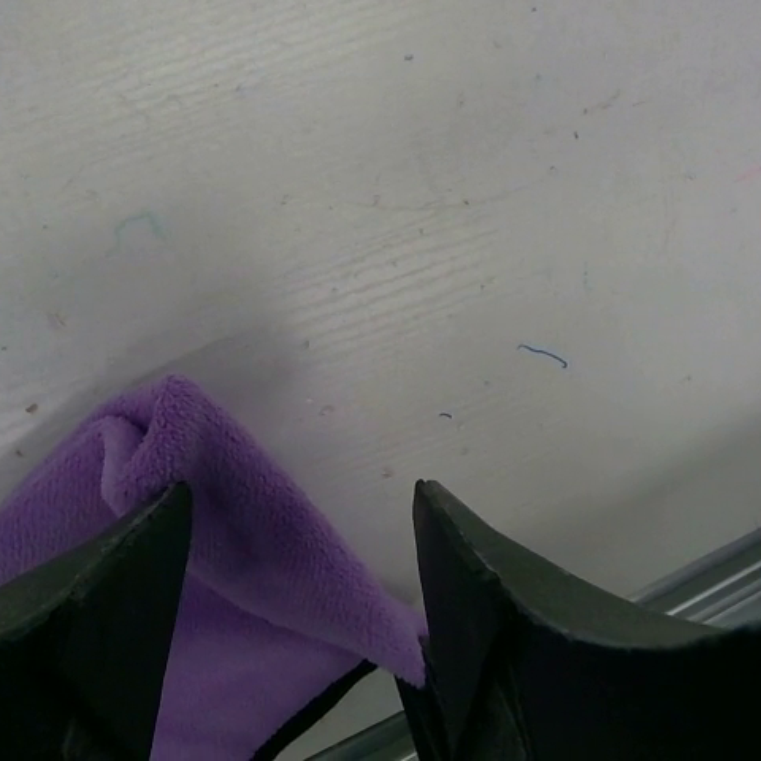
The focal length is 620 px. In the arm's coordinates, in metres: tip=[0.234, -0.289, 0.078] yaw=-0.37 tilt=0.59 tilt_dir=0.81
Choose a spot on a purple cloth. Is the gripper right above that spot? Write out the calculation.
Purple cloth: at (284, 611)
Spot straight below the gripper: (262, 401)
Error right in the picture ≈ -0.001 m
Error up in the picture ≈ -0.049 m
Picture right, in the arm's axes = (cos(yaw), sin(yaw)) = (cos(-0.37), sin(-0.37)) = (0.932, -0.362)
Picture up, in the arm's axes = (-sin(yaw), cos(yaw)) = (0.362, 0.932)
Move = error right × picture right + error up × picture up = -0.001 × (0.932, -0.362) + (-0.049) × (0.362, 0.932) = (-0.019, -0.045) m
New position = tip + move = (0.234, -0.289) + (-0.019, -0.045) = (0.215, -0.334) m
Distance to move = √((-0.019)² + (-0.045)²) = 0.049 m
Lined up (within 0.02 m)? 0.049 ≥ 0.02, so no
